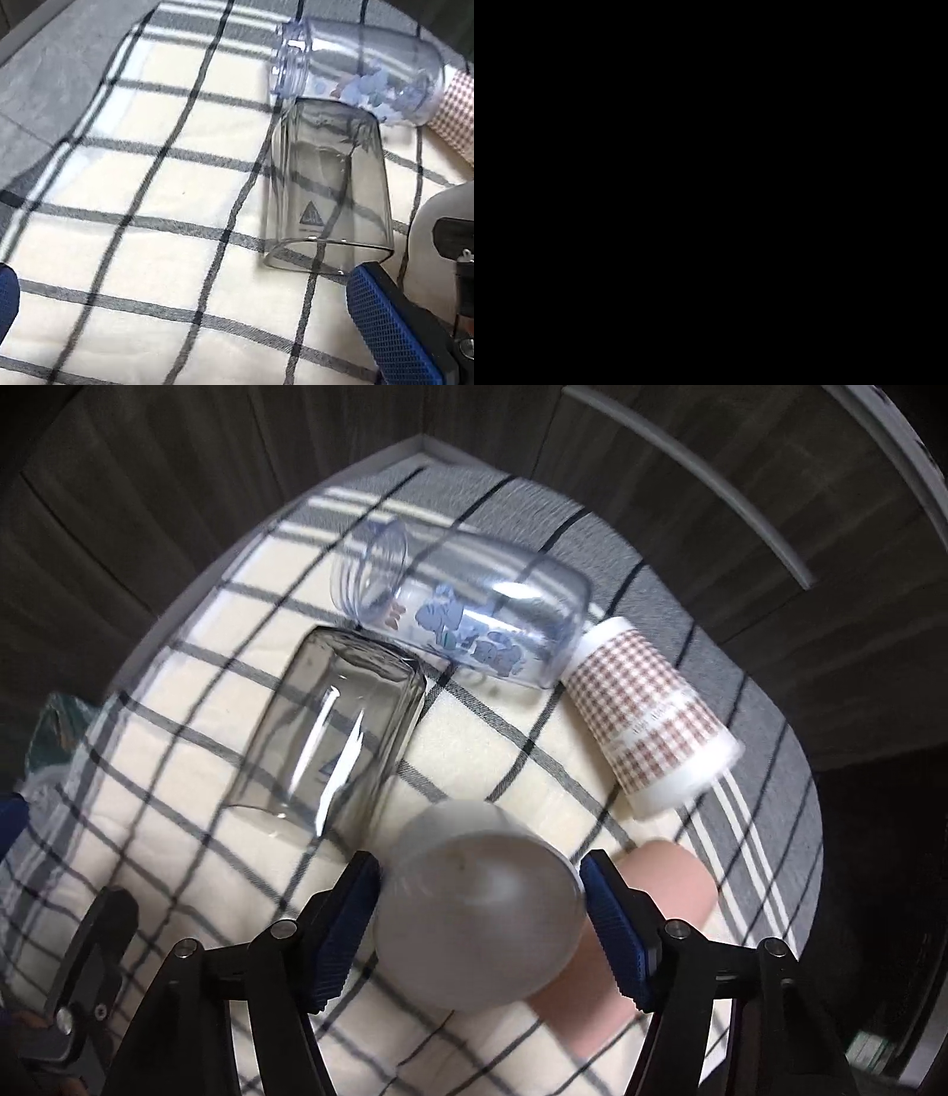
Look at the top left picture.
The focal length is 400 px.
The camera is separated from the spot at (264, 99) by 291 millimeters.
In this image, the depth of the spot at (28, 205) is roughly 226 millimeters.
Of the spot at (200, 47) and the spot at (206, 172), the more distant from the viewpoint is the spot at (200, 47).
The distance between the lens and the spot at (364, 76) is 243 millimeters.
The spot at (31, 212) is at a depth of 224 millimeters.
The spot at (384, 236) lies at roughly 199 millimeters from the camera.
